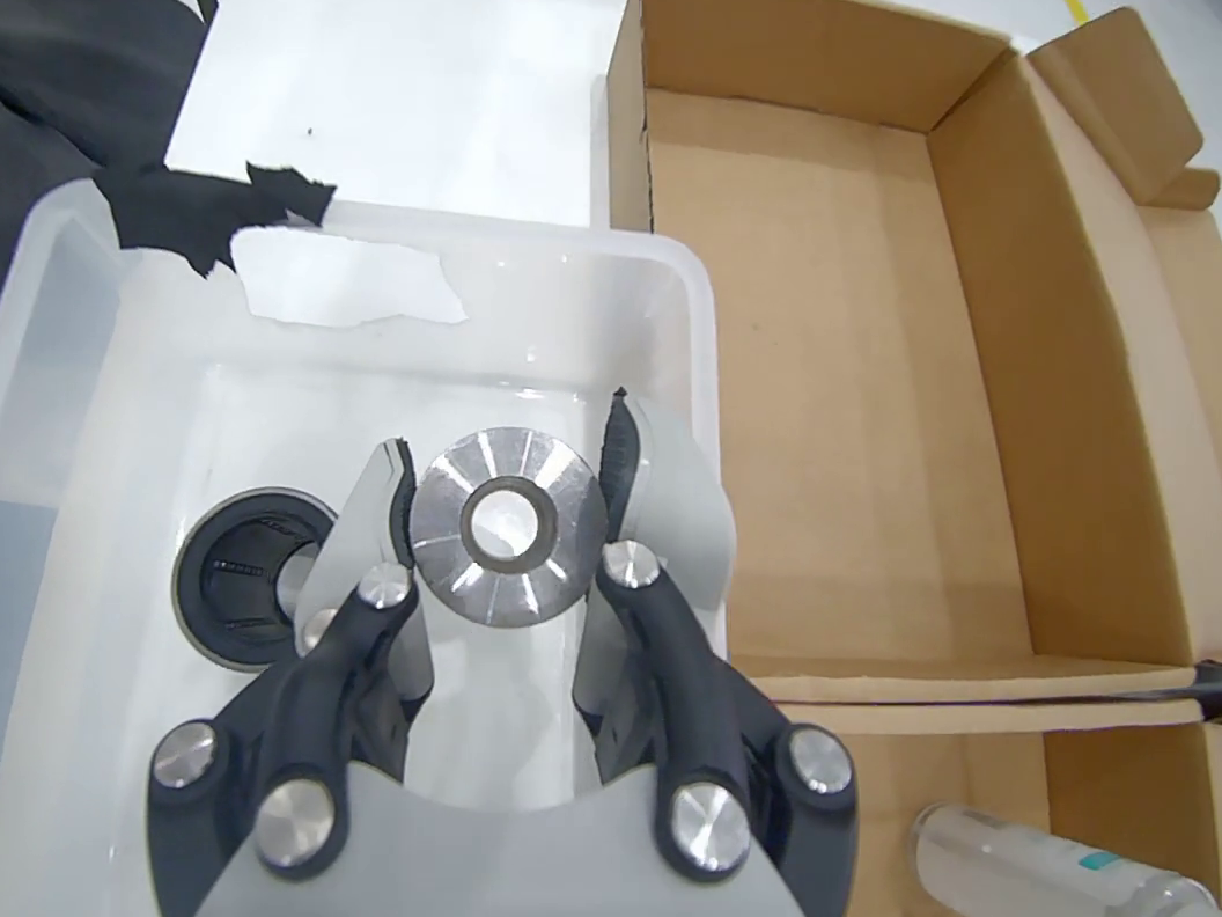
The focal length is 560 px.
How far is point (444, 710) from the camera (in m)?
0.22
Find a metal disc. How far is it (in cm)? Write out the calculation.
Position in the image: (507, 514)
Edge pixels: (479, 622), (534, 431)
Size in the image = √((534 − 479)² + (622 − 431)²) = 199 px
Actual size ≈ 4.1 cm
Distance from the camera = focal length × actual size / size in the image = 560 × 4.1 / 199 = 11.5 cm
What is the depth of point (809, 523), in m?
0.25
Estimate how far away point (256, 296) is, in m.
0.20
